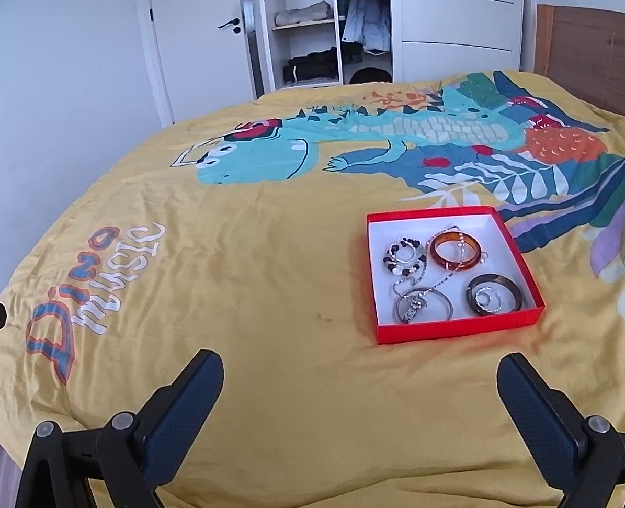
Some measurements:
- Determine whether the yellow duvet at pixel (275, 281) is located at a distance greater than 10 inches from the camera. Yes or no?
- yes
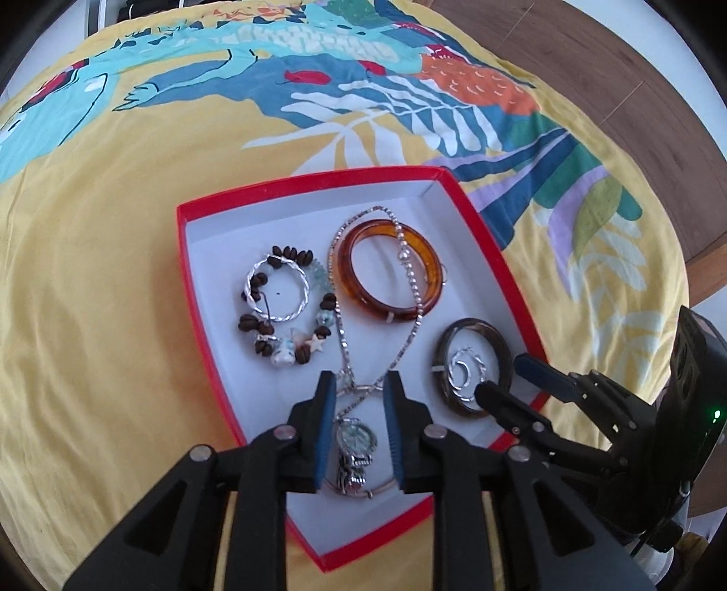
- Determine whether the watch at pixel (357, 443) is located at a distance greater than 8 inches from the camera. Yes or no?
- no
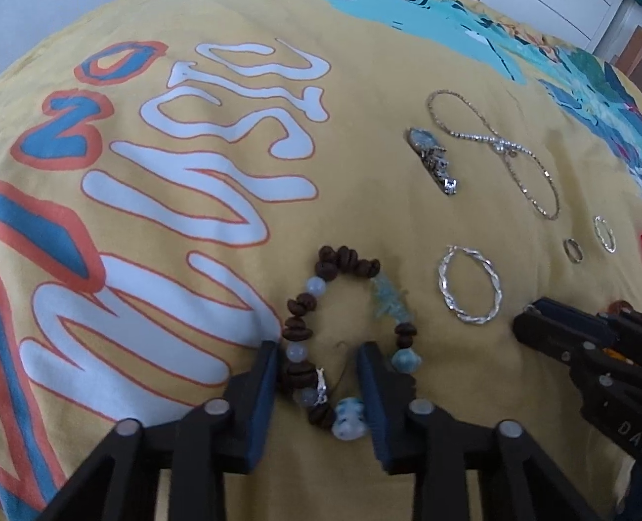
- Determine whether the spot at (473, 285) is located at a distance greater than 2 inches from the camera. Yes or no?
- yes
